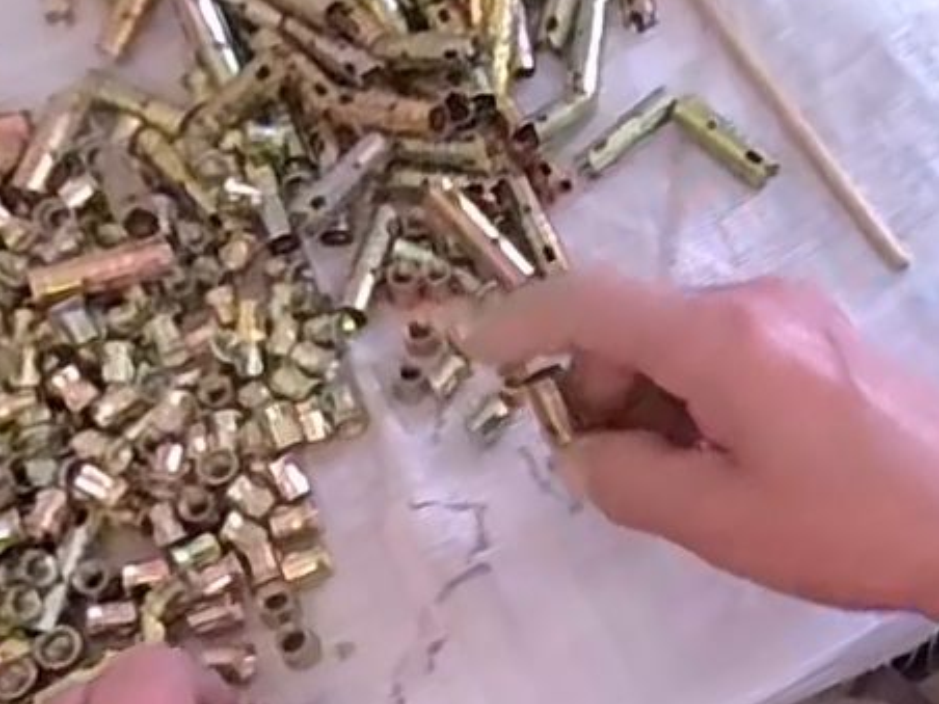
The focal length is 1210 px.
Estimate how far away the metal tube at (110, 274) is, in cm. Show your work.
Opposite edges: (27, 287), (175, 253)
Real size ~ 4.5 cm
Size in the image = sqrt((175 - 27)**2 + (287 - 253)**2) = 152 px
Distance = focal length * real size / size in the image = 1210 * 4.5 / 152 = 35.8 cm
